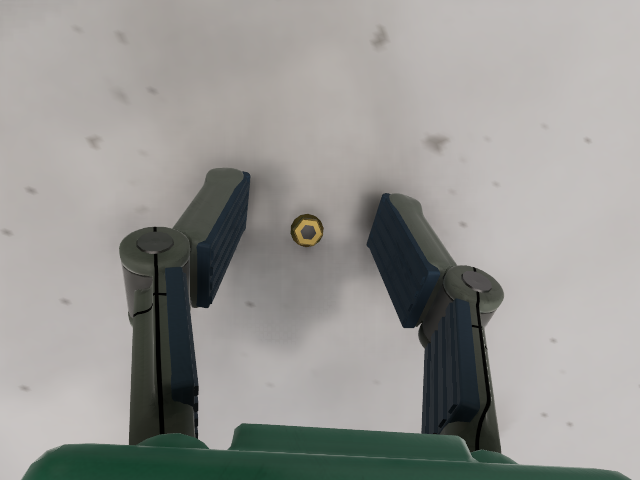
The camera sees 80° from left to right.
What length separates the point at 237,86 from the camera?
137mm

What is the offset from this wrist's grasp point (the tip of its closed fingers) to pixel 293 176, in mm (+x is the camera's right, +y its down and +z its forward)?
(-8, -19, 17)

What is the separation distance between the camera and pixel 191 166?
13.9cm

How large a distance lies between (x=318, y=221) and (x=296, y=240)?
0.011m

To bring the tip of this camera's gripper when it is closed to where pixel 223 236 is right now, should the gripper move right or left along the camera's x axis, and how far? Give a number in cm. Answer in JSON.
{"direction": "left", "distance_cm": 2.3}

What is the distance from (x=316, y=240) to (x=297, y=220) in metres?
0.011

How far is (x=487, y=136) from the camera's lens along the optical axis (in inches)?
5.92

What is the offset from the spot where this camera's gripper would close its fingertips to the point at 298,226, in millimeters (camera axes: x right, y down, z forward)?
(-6, 0, 14)

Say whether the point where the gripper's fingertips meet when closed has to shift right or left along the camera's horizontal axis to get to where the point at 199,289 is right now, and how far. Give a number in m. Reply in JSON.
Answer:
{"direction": "left", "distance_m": 0.029}

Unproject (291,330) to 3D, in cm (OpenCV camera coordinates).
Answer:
(-1.1, 3.6, 15.2)

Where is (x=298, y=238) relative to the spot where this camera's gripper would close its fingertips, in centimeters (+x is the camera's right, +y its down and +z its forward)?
(-0.6, 0.4, 1.4)

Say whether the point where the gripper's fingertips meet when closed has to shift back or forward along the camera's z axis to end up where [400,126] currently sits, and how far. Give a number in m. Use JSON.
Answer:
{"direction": "forward", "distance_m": 0.019}

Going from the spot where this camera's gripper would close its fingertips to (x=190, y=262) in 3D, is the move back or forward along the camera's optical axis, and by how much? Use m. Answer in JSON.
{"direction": "back", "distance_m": 0.033}

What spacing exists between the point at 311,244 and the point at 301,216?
0.038ft

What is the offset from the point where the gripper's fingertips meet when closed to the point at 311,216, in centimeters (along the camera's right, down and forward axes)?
(-0.1, -0.4, 1.8)

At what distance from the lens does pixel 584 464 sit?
0.587 feet

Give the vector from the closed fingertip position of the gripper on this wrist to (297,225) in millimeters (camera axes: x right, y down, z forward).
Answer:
(-6, -1, 14)

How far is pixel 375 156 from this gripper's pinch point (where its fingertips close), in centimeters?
4.1

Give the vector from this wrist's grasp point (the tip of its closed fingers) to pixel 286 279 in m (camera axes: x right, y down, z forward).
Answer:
(-0.011, 0.020, 0.022)

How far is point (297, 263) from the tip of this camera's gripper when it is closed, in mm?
26
